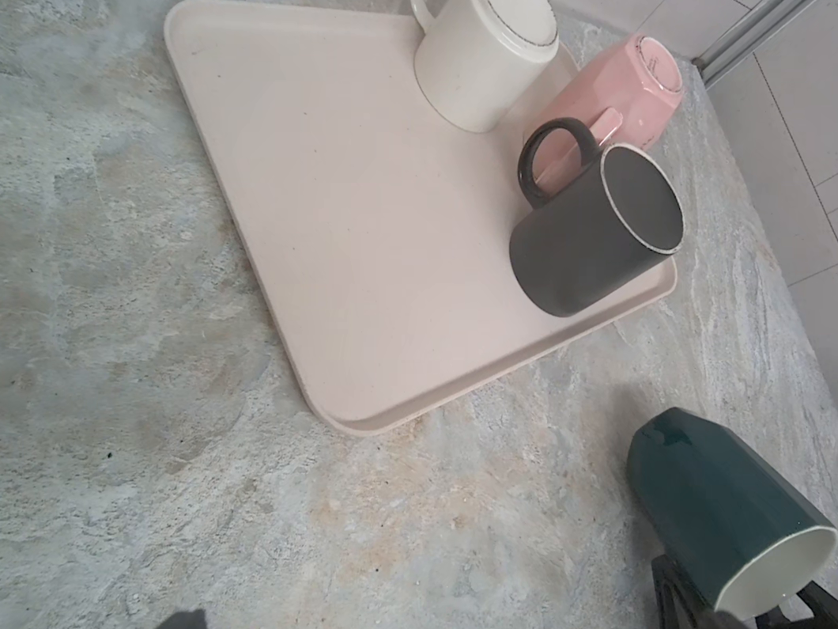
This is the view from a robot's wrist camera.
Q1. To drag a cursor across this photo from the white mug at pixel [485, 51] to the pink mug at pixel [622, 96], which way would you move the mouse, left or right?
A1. right

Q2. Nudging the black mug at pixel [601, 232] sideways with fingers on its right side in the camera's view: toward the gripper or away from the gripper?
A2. toward the gripper

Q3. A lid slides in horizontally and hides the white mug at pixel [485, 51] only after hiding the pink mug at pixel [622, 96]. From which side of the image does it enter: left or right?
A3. right

